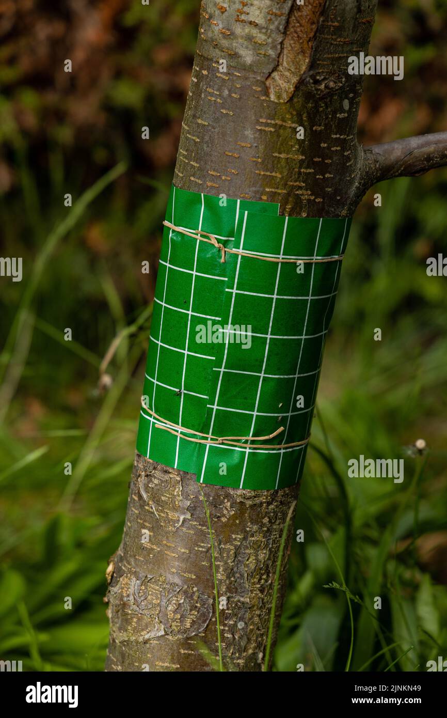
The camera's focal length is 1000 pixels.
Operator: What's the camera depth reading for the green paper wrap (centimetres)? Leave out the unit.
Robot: 62.1
